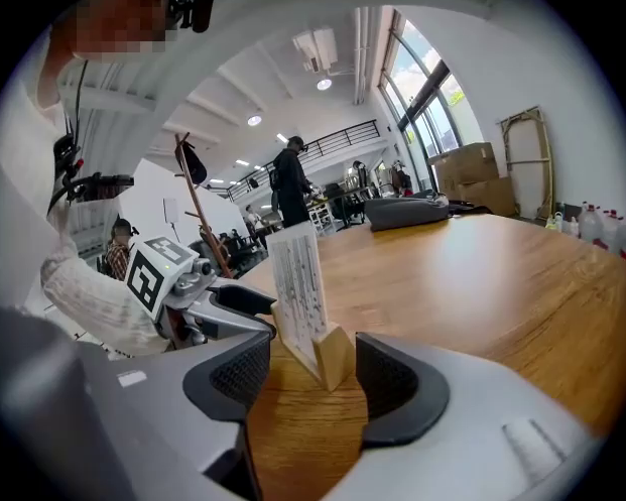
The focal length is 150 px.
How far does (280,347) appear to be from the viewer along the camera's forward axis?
17.8 centimetres

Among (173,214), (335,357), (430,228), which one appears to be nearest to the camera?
(335,357)

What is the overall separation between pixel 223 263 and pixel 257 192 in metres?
5.40

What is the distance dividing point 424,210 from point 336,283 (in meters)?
0.42

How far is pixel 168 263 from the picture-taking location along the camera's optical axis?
5.07 inches

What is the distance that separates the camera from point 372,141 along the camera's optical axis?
4868 millimetres

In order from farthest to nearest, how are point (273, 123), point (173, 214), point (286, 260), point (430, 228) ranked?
point (273, 123)
point (173, 214)
point (430, 228)
point (286, 260)

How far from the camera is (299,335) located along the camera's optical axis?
0.14 metres

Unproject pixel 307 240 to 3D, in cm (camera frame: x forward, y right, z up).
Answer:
(10.6, -0.4, 0.7)

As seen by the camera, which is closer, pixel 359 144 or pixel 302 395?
pixel 302 395

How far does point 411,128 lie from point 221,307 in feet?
18.91

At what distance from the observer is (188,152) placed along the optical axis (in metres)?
0.69

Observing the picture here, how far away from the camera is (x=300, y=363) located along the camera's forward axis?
0.14m

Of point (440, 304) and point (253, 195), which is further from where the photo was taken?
point (253, 195)

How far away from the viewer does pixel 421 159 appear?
3622 millimetres

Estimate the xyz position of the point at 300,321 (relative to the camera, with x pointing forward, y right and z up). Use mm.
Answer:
(131, -11, -64)

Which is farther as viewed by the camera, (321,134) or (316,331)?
(321,134)

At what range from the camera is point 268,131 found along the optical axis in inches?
182.99

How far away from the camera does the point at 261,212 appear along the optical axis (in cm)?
552.6

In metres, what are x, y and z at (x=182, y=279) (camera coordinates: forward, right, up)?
(0.141, -0.150, -0.033)

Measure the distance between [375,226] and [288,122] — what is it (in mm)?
6099

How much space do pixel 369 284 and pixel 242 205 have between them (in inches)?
245.98

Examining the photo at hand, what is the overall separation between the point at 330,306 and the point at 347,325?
56 mm
